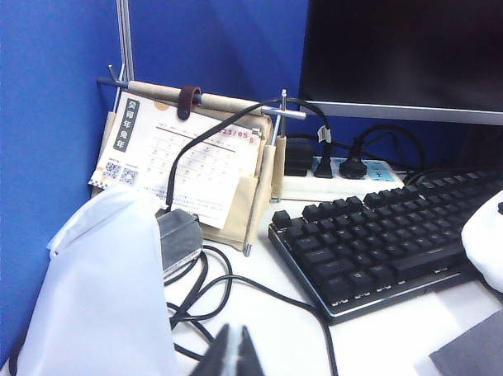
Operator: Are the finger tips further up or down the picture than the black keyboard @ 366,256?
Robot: down
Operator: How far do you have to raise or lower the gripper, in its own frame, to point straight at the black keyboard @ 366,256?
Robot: down by 0.167 m
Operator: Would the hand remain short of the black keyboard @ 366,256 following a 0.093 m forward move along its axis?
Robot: yes
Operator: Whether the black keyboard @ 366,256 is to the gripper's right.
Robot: yes
